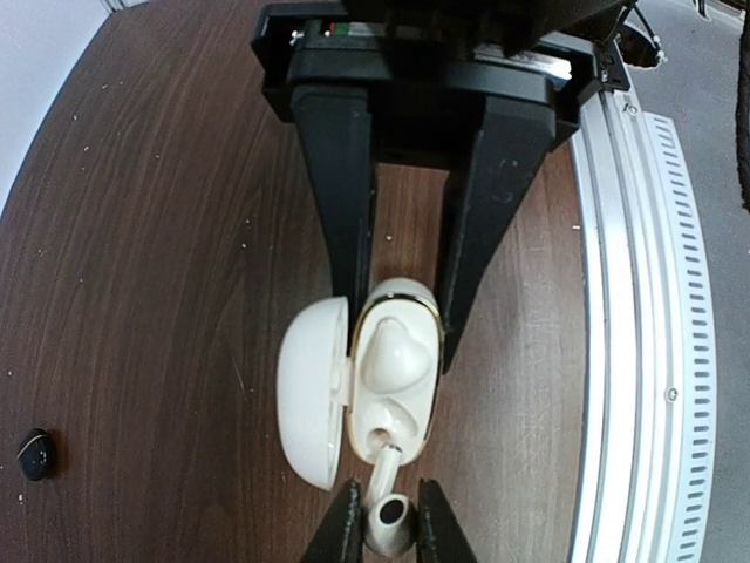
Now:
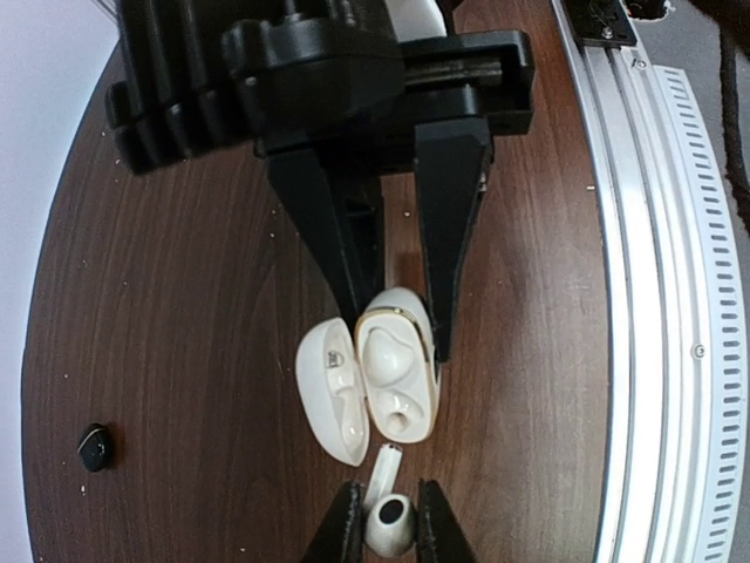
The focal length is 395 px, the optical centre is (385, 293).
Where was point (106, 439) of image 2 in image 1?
[48, 446]
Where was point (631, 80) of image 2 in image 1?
[621, 124]
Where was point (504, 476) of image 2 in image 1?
[474, 513]
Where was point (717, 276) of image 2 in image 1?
[692, 322]
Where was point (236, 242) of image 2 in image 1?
[204, 248]
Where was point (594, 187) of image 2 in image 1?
[580, 226]
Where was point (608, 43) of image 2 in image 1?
[603, 86]
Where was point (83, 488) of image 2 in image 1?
[21, 497]
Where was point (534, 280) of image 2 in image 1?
[515, 316]
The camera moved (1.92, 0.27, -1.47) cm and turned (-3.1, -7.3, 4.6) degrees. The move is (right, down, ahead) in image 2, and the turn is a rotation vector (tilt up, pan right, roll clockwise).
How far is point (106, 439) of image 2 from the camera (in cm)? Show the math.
In image 1: (48, 446)
Lens distortion: too large to triangulate
Depth by eye ≈ 32.3 cm
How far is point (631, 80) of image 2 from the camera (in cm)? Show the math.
In image 1: (621, 124)
Lens distortion: too large to triangulate
Depth by eye ≈ 28.9 cm
